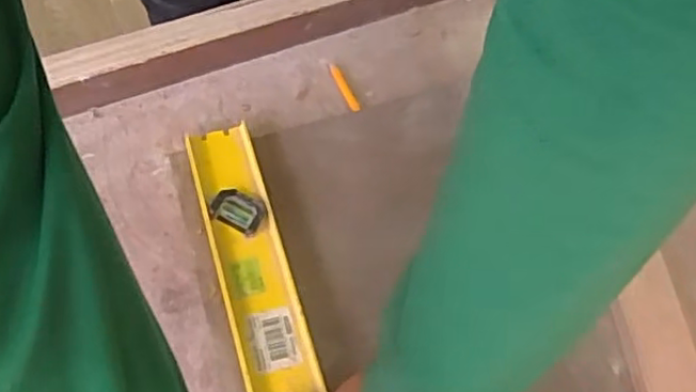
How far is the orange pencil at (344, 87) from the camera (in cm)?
65.1
